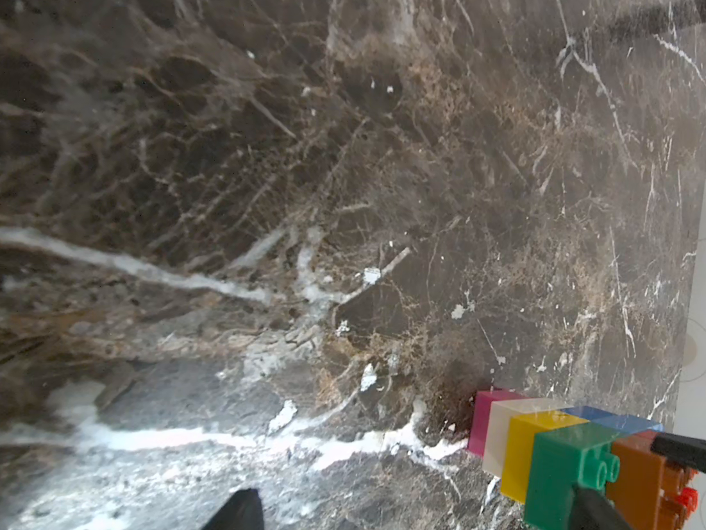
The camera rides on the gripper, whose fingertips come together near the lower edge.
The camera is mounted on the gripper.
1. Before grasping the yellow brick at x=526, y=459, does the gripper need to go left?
no
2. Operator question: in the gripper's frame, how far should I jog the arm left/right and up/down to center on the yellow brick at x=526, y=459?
right: 45 millimetres, down: 53 millimetres
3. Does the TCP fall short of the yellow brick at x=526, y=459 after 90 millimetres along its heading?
no
